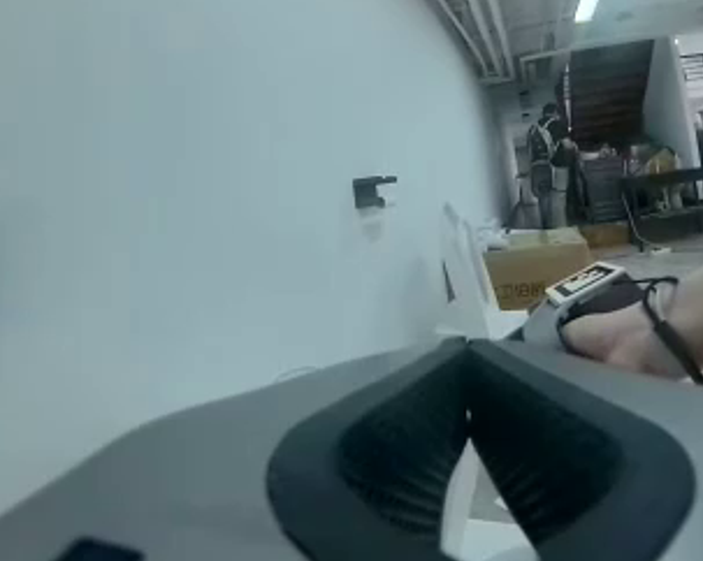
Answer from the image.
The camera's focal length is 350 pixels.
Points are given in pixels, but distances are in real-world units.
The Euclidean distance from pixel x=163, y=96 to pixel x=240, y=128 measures 8.2 inches.
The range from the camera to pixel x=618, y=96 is 113.3 inches.
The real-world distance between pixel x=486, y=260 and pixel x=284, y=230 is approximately 41.3 inches.
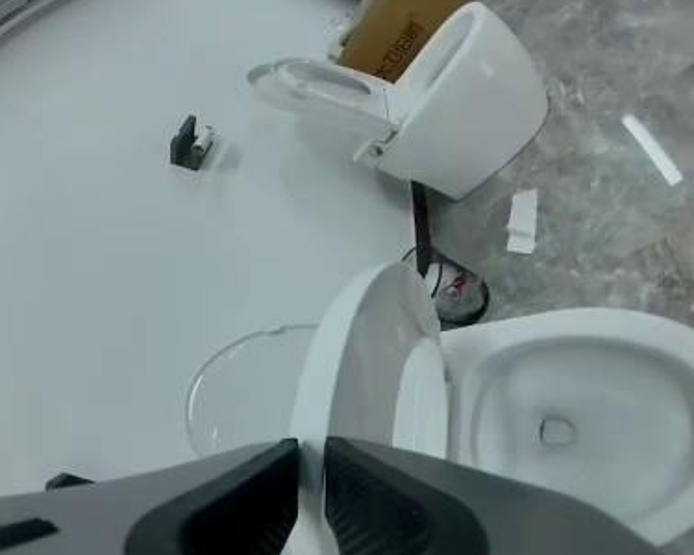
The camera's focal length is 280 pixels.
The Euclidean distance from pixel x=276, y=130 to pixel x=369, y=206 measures 20.8 inches.
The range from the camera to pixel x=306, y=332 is 19.7 inches.
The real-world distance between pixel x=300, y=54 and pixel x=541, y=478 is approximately 88.8 inches.
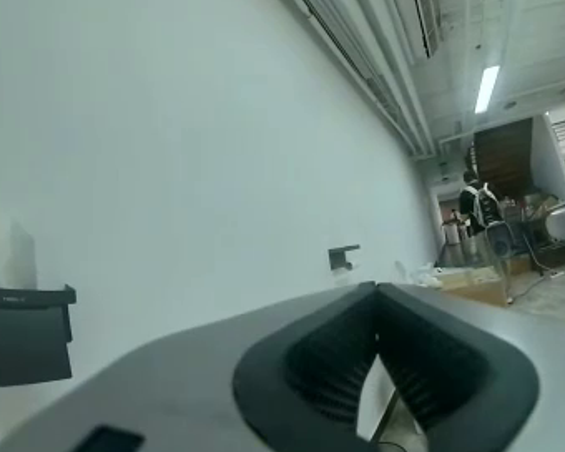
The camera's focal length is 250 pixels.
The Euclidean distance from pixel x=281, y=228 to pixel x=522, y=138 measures 171.2 inches.
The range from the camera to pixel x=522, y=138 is 103.1 inches.
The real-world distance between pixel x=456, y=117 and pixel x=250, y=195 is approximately 149.8 inches.
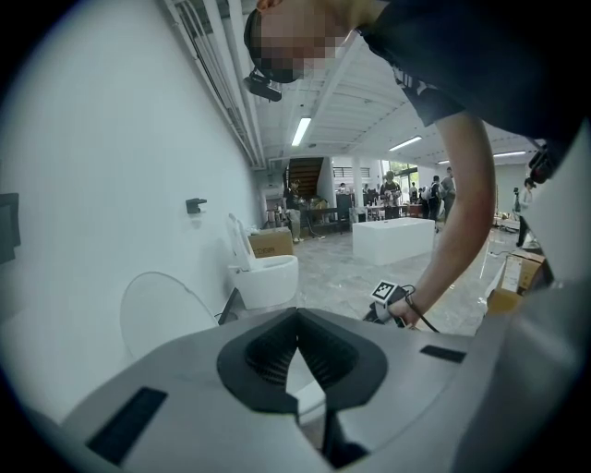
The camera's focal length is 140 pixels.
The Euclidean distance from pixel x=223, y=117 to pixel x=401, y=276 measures 153.5 inches.
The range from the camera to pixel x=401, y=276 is 54.0 inches.
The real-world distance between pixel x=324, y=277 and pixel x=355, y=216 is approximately 86.9 inches.
